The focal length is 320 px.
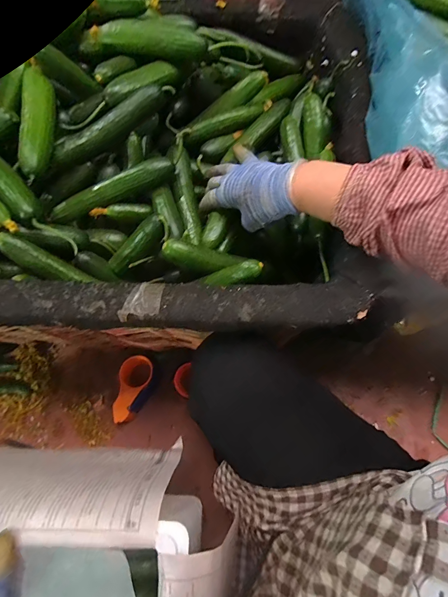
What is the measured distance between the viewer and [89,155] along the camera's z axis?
44.9 cm

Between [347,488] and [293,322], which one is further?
[347,488]

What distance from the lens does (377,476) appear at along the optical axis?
0.38 metres

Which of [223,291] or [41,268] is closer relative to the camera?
[223,291]

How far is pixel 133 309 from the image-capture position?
0.35m

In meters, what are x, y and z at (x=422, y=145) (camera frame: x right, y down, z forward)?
(0.219, -0.169, 0.356)

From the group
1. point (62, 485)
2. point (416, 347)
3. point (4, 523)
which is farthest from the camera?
point (416, 347)

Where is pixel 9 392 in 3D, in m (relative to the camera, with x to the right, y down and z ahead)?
(-0.542, 0.238, 0.817)

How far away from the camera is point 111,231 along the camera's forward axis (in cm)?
48.2

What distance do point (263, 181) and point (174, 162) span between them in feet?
0.50

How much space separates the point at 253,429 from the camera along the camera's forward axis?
0.46m

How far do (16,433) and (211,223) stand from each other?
2.456ft

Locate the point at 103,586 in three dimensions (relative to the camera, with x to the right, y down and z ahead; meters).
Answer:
(-0.131, 0.313, 0.352)

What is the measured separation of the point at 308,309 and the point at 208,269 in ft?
0.43

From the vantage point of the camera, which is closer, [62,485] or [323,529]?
[323,529]

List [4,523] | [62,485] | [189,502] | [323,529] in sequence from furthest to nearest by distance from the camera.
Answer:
[189,502]
[62,485]
[4,523]
[323,529]

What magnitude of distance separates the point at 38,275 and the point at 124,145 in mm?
224

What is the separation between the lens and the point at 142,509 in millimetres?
363

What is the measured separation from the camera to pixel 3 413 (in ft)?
2.65

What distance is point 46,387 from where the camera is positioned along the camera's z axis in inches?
32.47

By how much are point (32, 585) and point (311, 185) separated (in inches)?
21.98

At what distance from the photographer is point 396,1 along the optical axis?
0.42 meters

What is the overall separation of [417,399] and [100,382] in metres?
0.80
